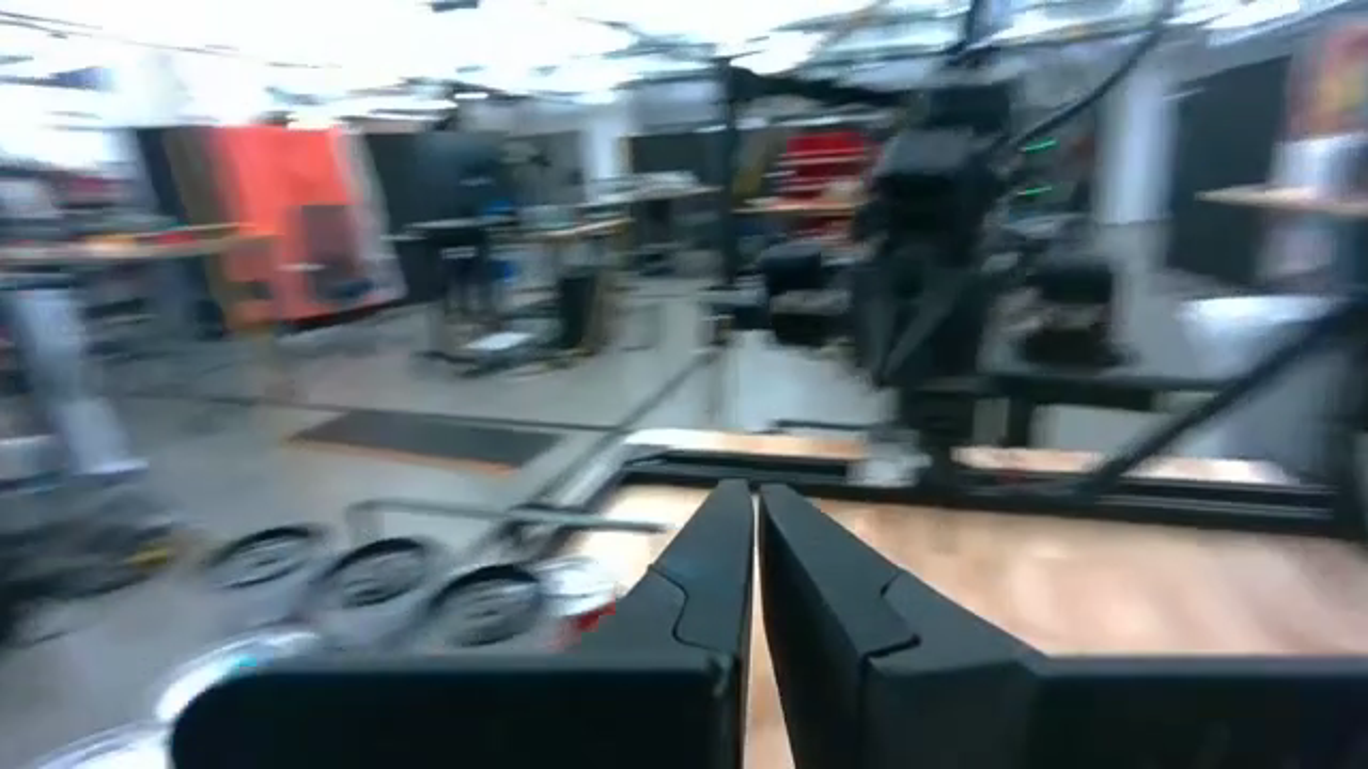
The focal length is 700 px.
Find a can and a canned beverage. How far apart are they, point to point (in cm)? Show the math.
Can: at (578, 577), depth ~ 34.6 cm
Canned beverage: at (372, 586), depth ~ 29.3 cm
Offset in the image plane ~ 8.0 cm
Depth offset = 34.6 - 29.3 = 5.3 cm
Straight-line distance = sqrt(offset in the image plane**2 + depth offset**2) = sqrt(8.0**2 + 5.3**2) = 9.6 cm
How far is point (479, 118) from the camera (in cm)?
487.0
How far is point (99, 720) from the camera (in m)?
1.709
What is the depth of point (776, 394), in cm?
337.3
